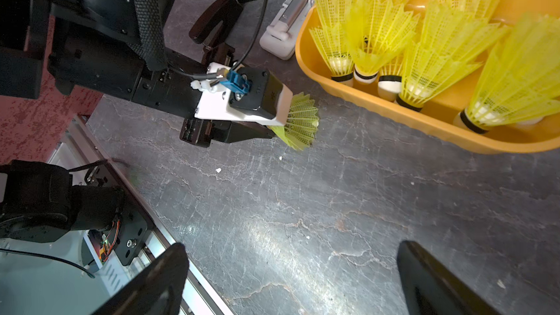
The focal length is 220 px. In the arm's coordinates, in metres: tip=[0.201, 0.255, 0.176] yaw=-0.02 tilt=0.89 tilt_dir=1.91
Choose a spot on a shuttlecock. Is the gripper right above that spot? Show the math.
Shuttlecock: at (296, 133)
Going straight down, the gripper lands at: (354, 234)
Error right in the image ≈ -0.051 m
Error up in the image ≈ 0.101 m
Image right, in the arm's axes = (cos(yaw), sin(yaw)) = (cos(-0.02), sin(-0.02)) = (1.000, -0.020)
Image up, in the arm's axes = (-sin(yaw), cos(yaw)) = (0.020, 1.000)
Move = error right * image right + error up * image up = -0.051 * (1.000, -0.020) + 0.101 * (0.020, 1.000) = (-0.049, 0.102) m
Goal = tip + move = (0.201, 0.255) + (-0.049, 0.102) = (0.152, 0.357) m
Distance to move = sqrt((-0.049)^2 + 0.102^2) = 0.113 m
Lined up (within 0.02 m)? 0.113 >= 0.02, so no
